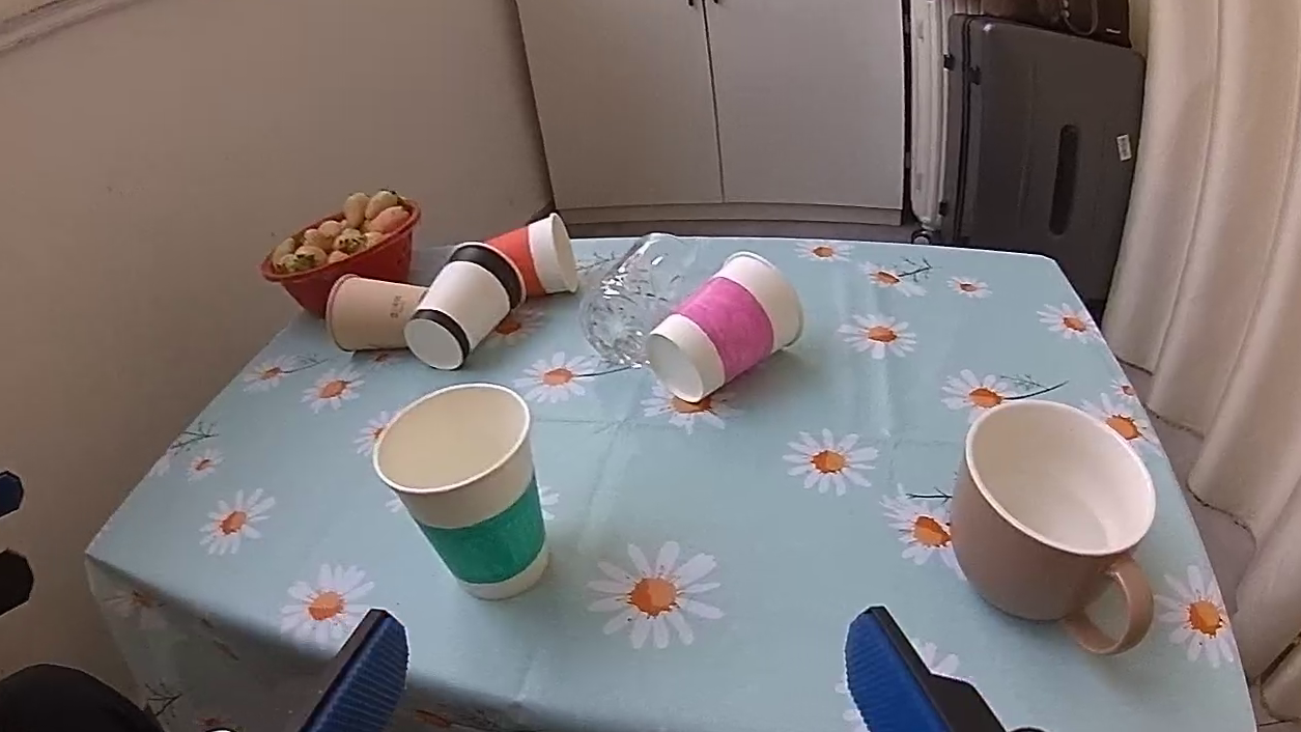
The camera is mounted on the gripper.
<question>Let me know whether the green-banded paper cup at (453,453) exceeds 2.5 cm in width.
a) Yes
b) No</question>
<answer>a</answer>
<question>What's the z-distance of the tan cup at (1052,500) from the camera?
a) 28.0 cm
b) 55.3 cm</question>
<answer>a</answer>
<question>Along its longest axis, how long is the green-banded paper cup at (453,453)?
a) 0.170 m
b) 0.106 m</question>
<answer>b</answer>
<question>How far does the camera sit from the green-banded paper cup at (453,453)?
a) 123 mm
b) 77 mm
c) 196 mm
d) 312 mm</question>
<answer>d</answer>
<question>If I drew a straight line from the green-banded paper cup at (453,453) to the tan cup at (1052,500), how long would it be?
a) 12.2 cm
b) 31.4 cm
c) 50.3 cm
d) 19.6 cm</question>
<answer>b</answer>
